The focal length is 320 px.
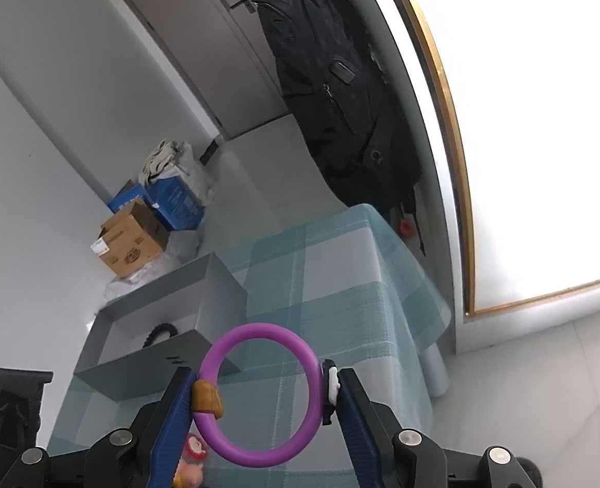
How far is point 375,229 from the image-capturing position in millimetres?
326

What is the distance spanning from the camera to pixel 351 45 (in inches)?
14.67

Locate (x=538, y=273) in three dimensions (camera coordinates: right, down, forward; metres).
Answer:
(0.393, 0.030, 0.413)

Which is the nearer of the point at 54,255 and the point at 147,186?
the point at 54,255

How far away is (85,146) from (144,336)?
56.92 inches

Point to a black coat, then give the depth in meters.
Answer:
(341, 89), 0.404 meters

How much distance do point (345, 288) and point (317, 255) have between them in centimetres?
6.0

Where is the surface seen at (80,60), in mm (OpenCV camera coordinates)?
(-1220, -1159, 1316)

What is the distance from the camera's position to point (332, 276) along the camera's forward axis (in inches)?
11.21

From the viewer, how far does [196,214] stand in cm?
156.6

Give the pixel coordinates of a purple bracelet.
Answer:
(259, 401)

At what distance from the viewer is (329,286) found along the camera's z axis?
27.7 centimetres

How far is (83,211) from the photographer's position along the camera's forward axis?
3.893 feet

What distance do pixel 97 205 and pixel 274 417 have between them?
1452 mm

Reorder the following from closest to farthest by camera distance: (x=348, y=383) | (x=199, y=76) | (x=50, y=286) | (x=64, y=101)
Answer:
1. (x=348, y=383)
2. (x=50, y=286)
3. (x=64, y=101)
4. (x=199, y=76)

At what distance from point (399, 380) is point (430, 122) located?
0.252m

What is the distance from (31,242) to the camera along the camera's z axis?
2.980ft

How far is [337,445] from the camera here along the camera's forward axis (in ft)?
0.547

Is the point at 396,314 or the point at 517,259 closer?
the point at 396,314
